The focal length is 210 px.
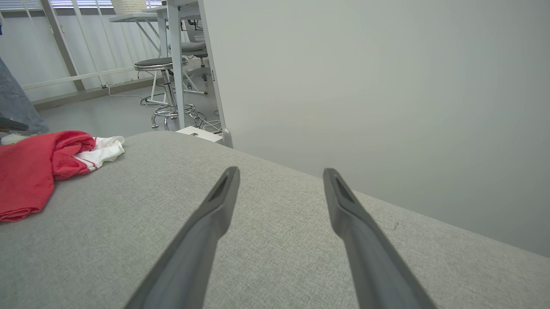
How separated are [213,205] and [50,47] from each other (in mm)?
3344

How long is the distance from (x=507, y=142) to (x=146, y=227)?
53.1 centimetres

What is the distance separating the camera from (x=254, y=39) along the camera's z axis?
54.4cm

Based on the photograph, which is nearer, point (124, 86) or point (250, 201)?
point (250, 201)

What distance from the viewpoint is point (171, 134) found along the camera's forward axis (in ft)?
1.776

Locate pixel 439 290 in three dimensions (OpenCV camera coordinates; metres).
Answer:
(0.142, 0.118, 0.175)

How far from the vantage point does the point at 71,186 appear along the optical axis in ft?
1.081

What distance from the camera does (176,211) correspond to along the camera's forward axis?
0.265 meters

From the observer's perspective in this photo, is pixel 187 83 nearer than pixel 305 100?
No

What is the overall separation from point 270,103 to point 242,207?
40.0 centimetres

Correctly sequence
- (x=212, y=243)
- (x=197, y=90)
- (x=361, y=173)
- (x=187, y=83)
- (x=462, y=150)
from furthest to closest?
(x=187, y=83)
(x=197, y=90)
(x=361, y=173)
(x=462, y=150)
(x=212, y=243)

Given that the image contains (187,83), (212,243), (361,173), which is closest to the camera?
(212,243)

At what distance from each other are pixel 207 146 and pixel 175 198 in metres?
0.186

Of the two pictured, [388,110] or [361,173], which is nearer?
[388,110]

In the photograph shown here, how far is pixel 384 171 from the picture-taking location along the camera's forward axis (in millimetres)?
471

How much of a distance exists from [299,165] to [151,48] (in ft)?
10.310

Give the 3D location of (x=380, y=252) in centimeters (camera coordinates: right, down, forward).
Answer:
(3.2, 3.1, 6.4)

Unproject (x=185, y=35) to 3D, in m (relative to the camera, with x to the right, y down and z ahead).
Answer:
(-1.123, -1.482, 2.617)

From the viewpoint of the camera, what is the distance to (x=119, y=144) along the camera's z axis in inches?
16.66

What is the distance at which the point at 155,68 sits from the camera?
1.257 m

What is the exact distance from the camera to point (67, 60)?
87.30 inches

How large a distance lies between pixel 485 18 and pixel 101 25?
3.346 m

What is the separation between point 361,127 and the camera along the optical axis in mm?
463
